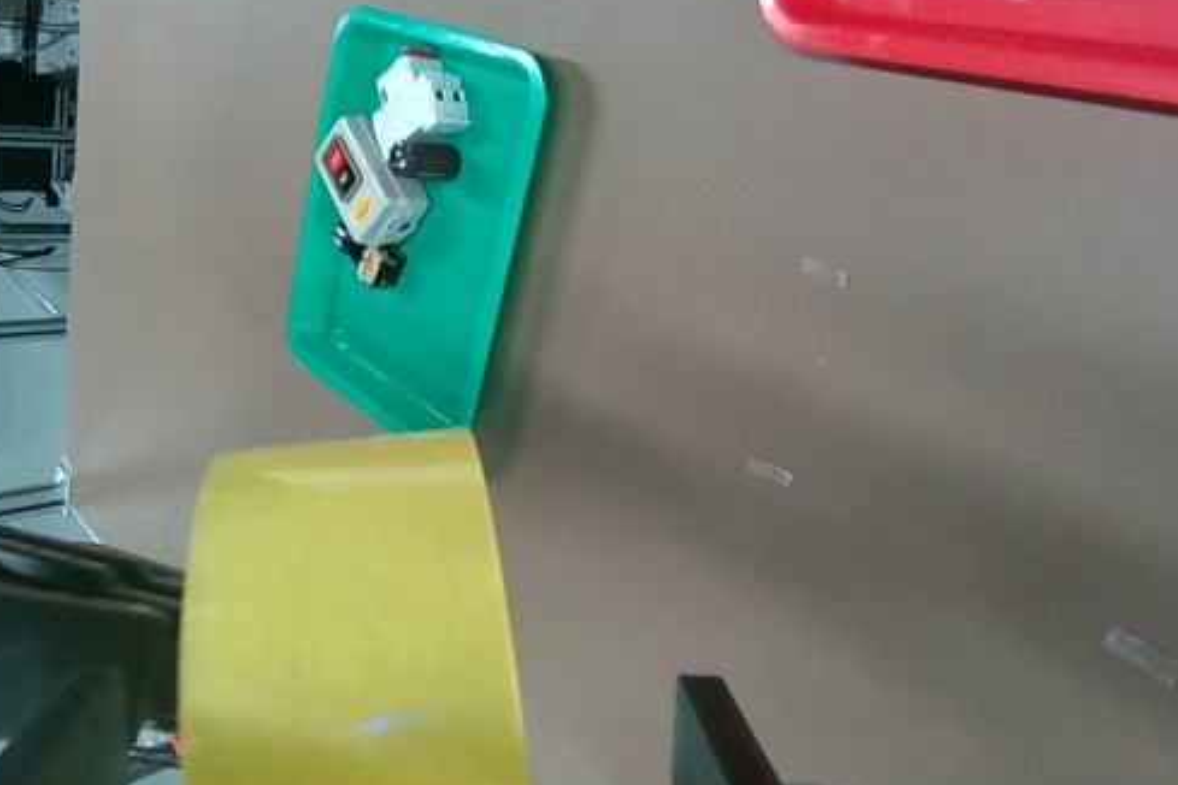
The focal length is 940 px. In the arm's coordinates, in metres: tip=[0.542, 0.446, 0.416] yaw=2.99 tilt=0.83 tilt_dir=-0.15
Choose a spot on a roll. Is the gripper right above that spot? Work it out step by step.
Roll: at (357, 677)
Where the gripper would land: (409, 694)
Offset right in the picture ≈ 0.017 m (measured in the arm's xy plane; from this camera angle, the point appears left of the landing spot)
Offset up in the picture ≈ 0.016 m
Picture right, in the arm's axes = (cos(yaw), sin(yaw)) = (cos(2.99), sin(2.99)) = (-0.989, 0.151)
Picture up, in the arm's axes = (-sin(yaw), cos(yaw)) = (-0.151, -0.989)
Move = offset right * picture right + offset up * picture up = 0.017 * (-0.989, 0.151) + 0.016 * (-0.151, -0.989) = (-0.019, -0.013) m
New position = tip + move = (0.542, 0.446) + (-0.019, -0.013) = (0.523, 0.433) m
Distance to move = sqrt((-0.019)^2 + (-0.013)^2) = 0.023 m
Lined up (within 0.02 m)? 0.023 >= 0.02, so no
